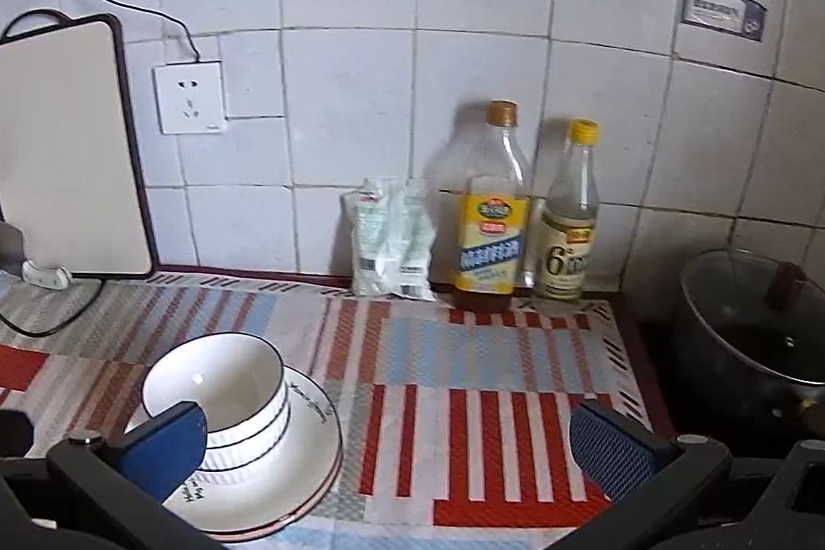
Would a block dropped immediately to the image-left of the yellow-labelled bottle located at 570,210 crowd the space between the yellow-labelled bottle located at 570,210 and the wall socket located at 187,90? yes
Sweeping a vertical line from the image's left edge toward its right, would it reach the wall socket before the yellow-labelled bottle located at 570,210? yes
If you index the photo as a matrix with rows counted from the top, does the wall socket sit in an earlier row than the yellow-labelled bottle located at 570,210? yes
